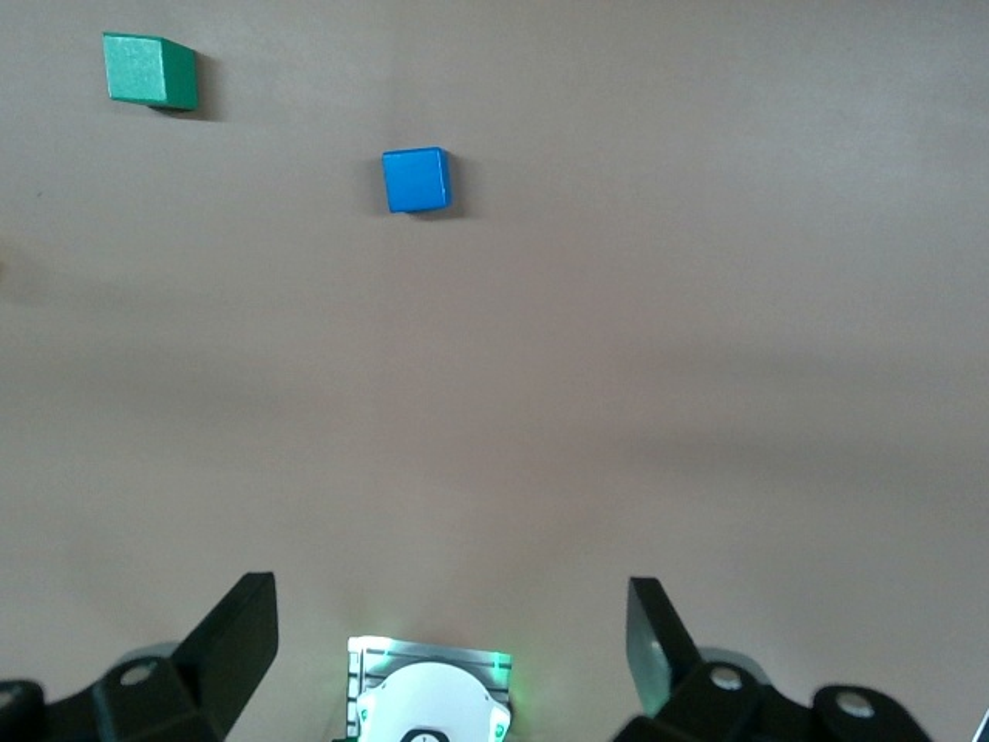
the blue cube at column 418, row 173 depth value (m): 0.500
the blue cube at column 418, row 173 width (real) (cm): 5.5
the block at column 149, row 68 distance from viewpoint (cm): 48.3
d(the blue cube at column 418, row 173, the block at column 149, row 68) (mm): 233
